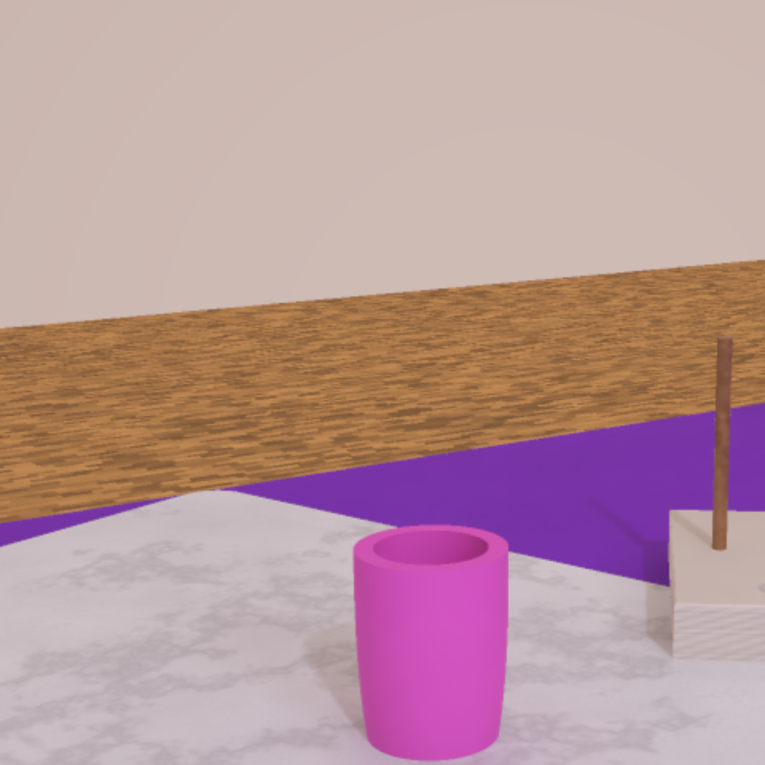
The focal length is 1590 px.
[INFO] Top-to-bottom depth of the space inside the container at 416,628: 40 millimetres
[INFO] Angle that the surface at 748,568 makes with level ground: 0 degrees
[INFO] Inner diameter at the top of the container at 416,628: 26 millimetres
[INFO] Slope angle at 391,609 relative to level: 90 degrees
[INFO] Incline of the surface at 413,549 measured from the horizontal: 90 degrees
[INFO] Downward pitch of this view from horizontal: 11 degrees
